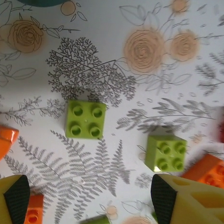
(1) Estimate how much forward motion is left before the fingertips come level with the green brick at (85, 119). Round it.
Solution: Approximately 0.07 meters.
